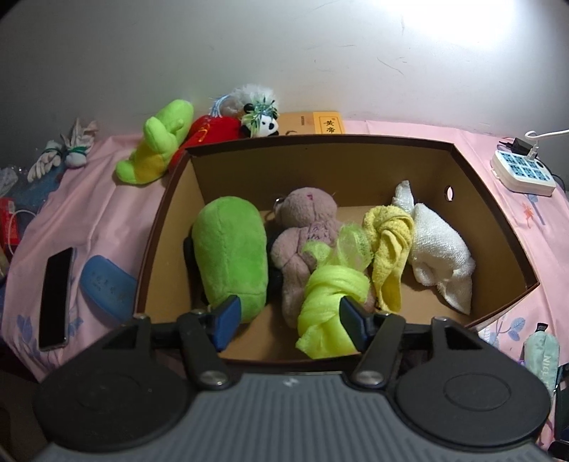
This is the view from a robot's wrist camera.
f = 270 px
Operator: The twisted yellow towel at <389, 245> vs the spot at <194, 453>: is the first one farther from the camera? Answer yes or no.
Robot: Yes.
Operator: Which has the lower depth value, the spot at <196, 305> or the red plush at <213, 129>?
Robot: The spot at <196, 305>.
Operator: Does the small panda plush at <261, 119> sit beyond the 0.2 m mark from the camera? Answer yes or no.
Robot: Yes.
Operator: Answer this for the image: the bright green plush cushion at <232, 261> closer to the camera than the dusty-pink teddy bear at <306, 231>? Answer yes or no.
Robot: Yes.
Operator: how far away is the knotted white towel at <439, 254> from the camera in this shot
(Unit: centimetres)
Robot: 24.6 cm.
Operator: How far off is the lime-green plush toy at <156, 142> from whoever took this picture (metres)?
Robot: 0.342 m.
